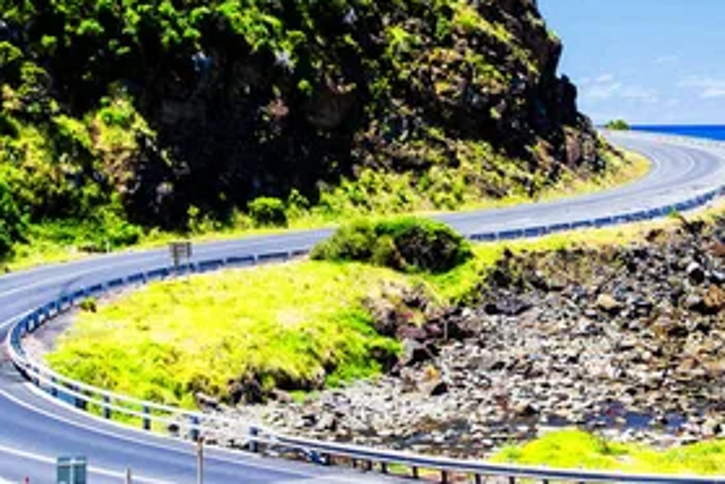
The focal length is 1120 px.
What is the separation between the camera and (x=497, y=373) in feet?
151

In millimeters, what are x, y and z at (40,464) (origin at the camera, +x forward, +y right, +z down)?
(28299, -7648, 5253)

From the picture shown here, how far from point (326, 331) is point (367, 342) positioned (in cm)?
206

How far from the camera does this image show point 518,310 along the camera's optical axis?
179 feet

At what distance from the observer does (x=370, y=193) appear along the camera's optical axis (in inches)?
2942

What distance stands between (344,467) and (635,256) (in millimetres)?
37679

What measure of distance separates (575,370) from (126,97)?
31.5 m

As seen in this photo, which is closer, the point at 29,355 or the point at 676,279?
the point at 29,355

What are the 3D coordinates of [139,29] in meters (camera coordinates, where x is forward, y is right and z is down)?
(65.30, -12.83, -12.26)

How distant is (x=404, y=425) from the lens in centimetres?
3913

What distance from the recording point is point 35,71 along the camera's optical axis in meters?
61.7

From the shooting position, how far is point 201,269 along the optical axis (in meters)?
51.6

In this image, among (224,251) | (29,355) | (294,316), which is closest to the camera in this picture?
(29,355)

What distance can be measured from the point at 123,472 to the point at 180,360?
12.5 m

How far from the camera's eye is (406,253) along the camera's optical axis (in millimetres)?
55086

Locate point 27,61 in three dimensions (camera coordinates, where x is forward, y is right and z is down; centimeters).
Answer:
(6241, -1818, -991)

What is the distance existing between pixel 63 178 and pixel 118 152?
3.55m

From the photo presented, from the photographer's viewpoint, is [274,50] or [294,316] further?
[274,50]

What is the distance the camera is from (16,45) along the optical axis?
205ft

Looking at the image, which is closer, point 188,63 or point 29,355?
point 29,355

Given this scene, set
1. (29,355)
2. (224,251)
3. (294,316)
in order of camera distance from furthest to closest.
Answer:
(224,251) > (294,316) > (29,355)

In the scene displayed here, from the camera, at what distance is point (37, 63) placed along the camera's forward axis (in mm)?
62818

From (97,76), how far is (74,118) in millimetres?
3177
